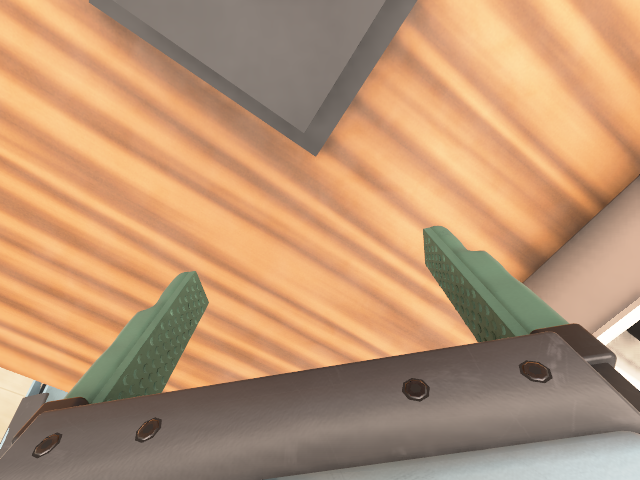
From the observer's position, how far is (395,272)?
30.3cm

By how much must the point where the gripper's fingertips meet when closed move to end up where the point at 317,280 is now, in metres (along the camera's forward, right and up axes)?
(0.153, 0.002, -0.027)

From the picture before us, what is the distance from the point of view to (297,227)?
0.923 ft

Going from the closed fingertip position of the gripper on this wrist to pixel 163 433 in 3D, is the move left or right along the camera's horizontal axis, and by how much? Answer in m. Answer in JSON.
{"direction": "left", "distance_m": 0.024}

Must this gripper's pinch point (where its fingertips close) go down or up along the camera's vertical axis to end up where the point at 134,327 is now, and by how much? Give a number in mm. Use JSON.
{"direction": "down", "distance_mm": 19}

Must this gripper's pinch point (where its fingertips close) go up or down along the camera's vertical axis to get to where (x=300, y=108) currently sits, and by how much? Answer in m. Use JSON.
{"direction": "up", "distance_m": 0.069}

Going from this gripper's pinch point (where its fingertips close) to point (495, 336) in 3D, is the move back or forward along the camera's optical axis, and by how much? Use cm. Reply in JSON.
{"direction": "back", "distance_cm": 6.4}

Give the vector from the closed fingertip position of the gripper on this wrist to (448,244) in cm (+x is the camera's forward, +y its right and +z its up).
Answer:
(-2.7, 5.7, 1.2)

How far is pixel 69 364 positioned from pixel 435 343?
1.345ft

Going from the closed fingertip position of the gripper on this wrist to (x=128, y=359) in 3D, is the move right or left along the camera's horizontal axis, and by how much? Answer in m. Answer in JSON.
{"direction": "left", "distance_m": 0.057}

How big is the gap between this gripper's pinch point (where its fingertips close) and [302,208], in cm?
12.9

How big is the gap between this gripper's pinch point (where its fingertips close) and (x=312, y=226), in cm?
13.2

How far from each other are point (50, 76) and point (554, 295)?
1.460ft

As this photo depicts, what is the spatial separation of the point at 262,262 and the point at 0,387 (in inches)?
81.02

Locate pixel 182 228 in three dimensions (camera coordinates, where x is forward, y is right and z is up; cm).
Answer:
(28.0, -12.5, 1.0)

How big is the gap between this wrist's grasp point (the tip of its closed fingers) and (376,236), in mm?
147

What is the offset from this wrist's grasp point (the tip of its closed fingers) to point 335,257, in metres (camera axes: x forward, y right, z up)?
(0.143, 0.019, -0.003)

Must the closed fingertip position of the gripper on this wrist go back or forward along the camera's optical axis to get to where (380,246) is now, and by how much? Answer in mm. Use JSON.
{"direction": "forward", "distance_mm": 139}

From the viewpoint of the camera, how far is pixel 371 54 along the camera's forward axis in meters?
0.22

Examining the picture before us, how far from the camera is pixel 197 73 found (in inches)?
8.69
